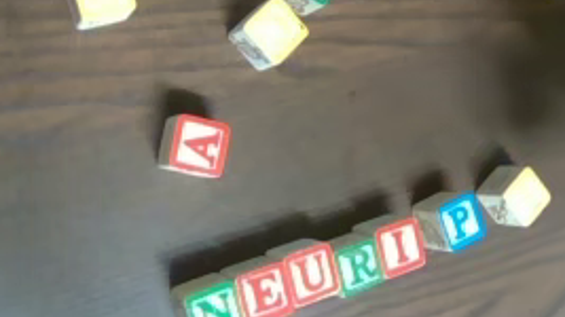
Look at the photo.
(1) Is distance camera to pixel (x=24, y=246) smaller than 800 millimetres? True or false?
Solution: True
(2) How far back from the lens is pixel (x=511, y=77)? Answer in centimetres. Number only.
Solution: 49.7
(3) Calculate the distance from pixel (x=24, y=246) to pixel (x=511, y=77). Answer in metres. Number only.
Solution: 0.346
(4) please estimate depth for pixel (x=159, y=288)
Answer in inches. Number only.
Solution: 15.7
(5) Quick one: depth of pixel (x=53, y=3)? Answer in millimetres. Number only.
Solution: 378
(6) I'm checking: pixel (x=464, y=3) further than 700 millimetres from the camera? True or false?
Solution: False
